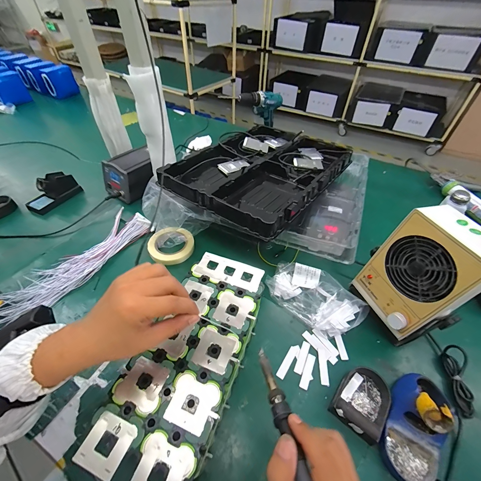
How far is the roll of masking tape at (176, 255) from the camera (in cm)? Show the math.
Edge pixels: (147, 246), (194, 246)
Physical size ≈ 12.8 cm
Apparent size = 194 - 147 = 47 px
Focal length ≈ 240 px
Distance from the camera = focal length · physical size / apparent size = 240 · 12.8 / 47 = 65.4 cm
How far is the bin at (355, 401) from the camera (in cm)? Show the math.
Edge pixels: (339, 384), (385, 423)
Physical size ≈ 10.6 cm
Apparent size = √((385 - 339)² + (423 - 384)²) = 60 px
Distance from the camera = focal length · physical size / apparent size = 240 · 10.6 / 60 = 42.4 cm
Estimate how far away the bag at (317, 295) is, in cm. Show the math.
Edge pixels: (278, 265), (358, 325)
Physical size ≈ 22.7 cm
Apparent size = √((358 - 278)² + (325 - 265)²) = 100 px
Distance from the camera = focal length · physical size / apparent size = 240 · 22.7 / 100 = 54.5 cm
